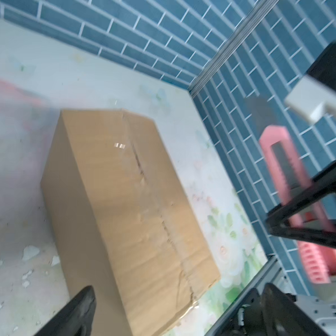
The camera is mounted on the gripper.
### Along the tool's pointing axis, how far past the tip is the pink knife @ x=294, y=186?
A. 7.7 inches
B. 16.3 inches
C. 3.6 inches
C. 3.6 inches

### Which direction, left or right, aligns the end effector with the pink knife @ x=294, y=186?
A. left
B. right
B. right

